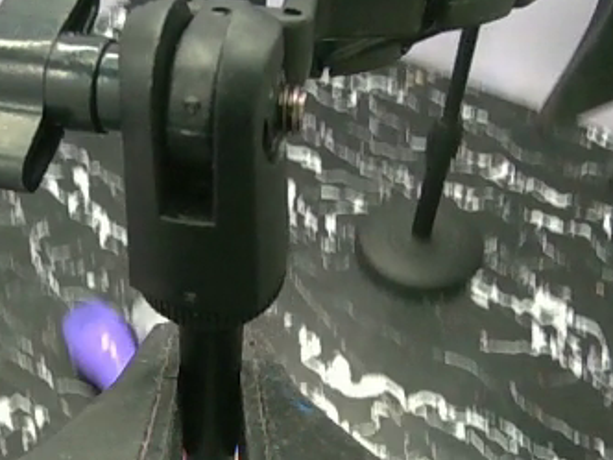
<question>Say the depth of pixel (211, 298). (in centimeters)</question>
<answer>Looks like 8.7 centimeters.</answer>
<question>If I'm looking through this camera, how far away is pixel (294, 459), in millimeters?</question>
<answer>It's about 80 millimeters away.</answer>
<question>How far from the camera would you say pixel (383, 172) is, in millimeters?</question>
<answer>716 millimeters.</answer>
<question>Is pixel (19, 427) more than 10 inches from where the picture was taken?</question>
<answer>yes</answer>
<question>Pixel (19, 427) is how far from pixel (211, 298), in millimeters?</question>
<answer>It comes to 494 millimeters.</answer>
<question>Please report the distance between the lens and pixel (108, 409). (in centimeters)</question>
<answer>9.4 centimeters.</answer>
